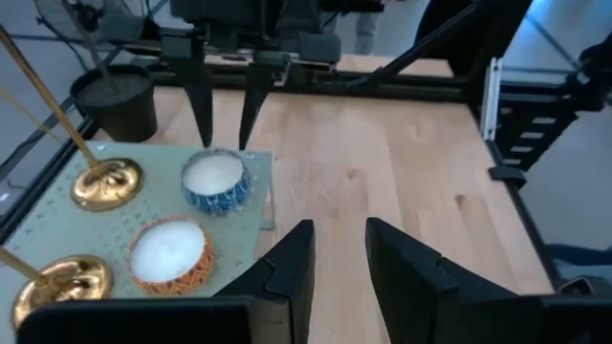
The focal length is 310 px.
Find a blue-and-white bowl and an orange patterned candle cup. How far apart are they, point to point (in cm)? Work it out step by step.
Blue-and-white bowl: pixel (213, 194), depth ~ 26.8 cm
Orange patterned candle cup: pixel (170, 262), depth ~ 22.7 cm
Gap across the image ~ 5.1 cm
Depth gap = 26.8 - 22.7 = 4.1 cm
Straight-line distance = sqrt(gap across the image**2 + depth gap**2) = sqrt(5.1**2 + 4.1**2) = 6.5 cm
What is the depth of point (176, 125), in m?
0.57
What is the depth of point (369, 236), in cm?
10.0
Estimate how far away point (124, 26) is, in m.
0.22
